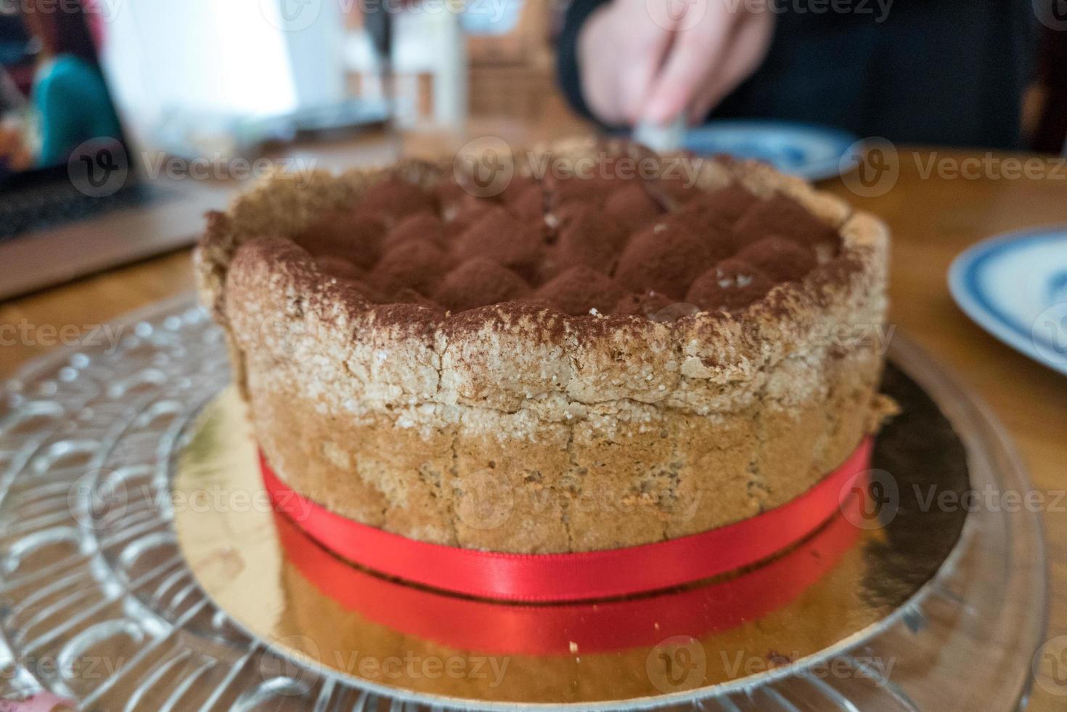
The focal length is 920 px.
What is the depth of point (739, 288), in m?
0.34
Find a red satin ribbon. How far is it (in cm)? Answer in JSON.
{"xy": [571, 566], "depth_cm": 32.5}
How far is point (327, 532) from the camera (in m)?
0.35
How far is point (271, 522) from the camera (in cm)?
36.5
